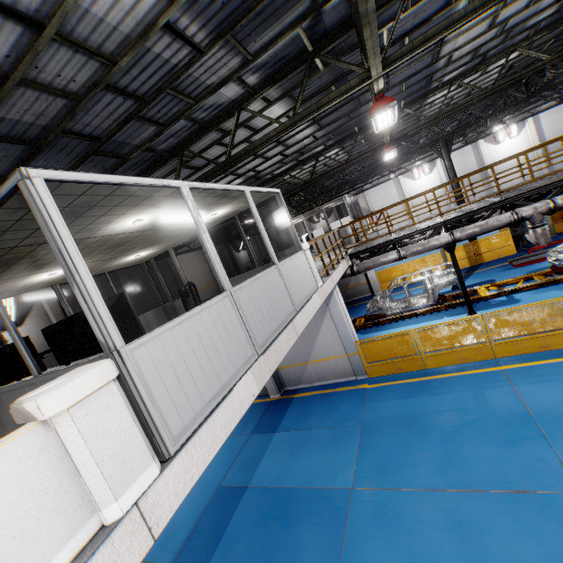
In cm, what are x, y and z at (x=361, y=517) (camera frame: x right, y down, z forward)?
(163, 484, 577)

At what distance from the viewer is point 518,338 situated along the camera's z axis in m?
8.37

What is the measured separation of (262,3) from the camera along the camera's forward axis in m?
4.16

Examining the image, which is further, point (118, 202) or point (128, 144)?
point (128, 144)

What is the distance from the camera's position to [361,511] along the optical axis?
19.3 ft

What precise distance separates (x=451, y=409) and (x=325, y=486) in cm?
388

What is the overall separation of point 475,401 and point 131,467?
8.30 m

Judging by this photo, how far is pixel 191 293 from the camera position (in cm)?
509

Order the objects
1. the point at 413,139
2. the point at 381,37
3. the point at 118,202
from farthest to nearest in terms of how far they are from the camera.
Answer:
the point at 413,139
the point at 381,37
the point at 118,202

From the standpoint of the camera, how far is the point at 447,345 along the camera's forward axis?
9180 millimetres

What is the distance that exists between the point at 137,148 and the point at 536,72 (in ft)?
68.9

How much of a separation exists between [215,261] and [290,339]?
2.33 metres

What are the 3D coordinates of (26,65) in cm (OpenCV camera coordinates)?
(-329, -279, 363)

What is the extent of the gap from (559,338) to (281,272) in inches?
326

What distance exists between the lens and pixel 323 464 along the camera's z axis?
744 cm

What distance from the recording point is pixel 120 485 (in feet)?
7.63

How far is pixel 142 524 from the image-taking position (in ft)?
7.84

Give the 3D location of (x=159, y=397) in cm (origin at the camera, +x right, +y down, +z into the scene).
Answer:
(-125, 119, 289)

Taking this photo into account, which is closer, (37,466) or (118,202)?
(37,466)

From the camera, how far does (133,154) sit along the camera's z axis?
680 cm

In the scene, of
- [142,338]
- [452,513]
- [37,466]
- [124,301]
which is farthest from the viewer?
[452,513]

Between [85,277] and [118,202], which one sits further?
[118,202]

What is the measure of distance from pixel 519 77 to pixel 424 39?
8.47m
